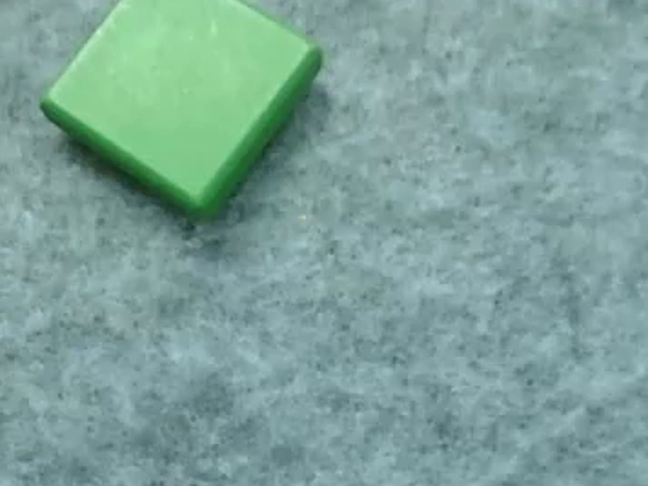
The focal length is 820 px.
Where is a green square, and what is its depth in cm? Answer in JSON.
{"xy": [179, 82], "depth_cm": 13.9}
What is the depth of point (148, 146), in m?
0.138
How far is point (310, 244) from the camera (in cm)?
14.4
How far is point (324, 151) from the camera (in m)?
0.146
